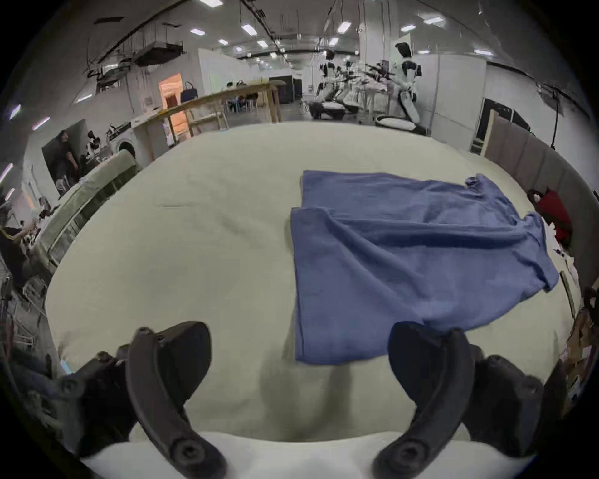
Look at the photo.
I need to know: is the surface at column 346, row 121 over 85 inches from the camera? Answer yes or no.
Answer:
yes
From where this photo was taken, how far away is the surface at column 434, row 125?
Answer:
207.3 centimeters
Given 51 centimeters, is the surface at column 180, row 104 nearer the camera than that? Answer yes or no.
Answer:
no
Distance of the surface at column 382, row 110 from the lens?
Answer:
362.2 centimeters
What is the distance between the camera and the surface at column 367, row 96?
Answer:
284.1 centimeters
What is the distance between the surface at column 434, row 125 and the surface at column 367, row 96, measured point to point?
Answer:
160.9 centimeters
